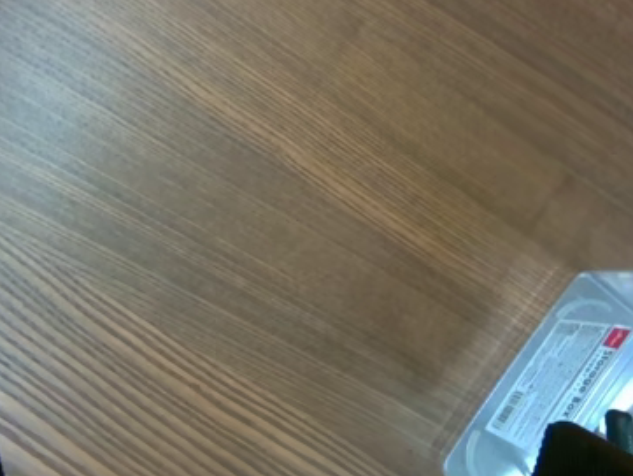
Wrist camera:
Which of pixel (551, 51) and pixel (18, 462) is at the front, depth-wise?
pixel (18, 462)
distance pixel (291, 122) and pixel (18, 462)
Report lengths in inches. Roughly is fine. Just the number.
10
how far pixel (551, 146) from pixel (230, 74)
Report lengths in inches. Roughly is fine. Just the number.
8
